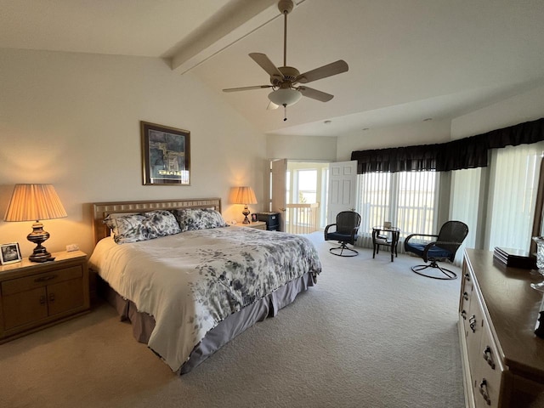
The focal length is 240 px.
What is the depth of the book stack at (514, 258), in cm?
171.3
